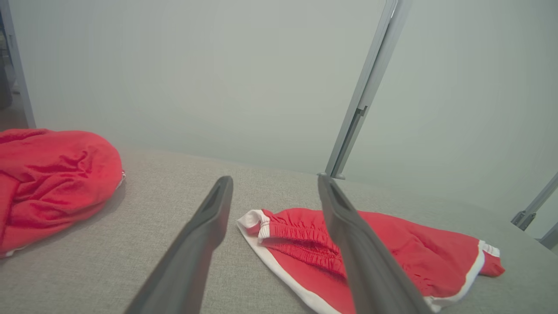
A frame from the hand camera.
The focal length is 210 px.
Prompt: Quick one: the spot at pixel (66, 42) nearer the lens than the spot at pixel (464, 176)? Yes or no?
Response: yes

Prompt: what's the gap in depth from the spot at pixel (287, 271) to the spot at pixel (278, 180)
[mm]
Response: 186mm

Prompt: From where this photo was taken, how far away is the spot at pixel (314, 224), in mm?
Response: 266mm

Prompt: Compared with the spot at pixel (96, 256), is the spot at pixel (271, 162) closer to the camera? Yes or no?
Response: no

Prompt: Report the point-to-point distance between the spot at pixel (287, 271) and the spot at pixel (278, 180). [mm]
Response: 204mm

